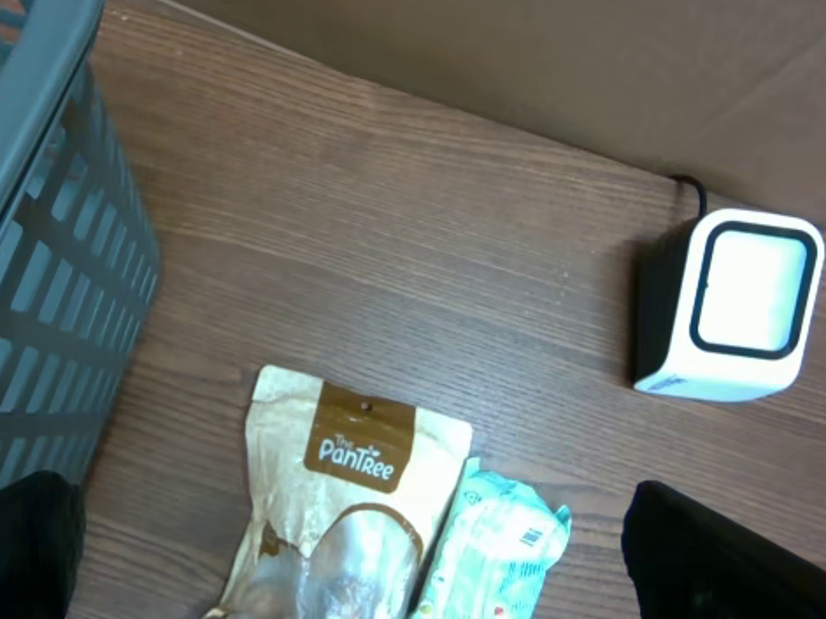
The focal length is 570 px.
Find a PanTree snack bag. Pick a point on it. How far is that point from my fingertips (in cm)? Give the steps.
Where the fingertips would meet: pixel (343, 506), depth ~ 9.5 cm
PanTree snack bag: pixel (356, 455), depth ~ 36.8 cm
Forward = object depth - fingertip depth = 36.8 - 9.5 = 27.3 cm
Right of the fingertips ~ 0.6 cm
Down from the fingertips ~ 6.3 cm
Total distance = sqrt(forward**2 + right**2 + down**2) = sqrt(27.3**2 + 0.6**2 + 6.3**2) = 28.0 cm
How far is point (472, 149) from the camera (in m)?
0.456
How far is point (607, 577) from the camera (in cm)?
39.2
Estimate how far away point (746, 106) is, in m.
0.373
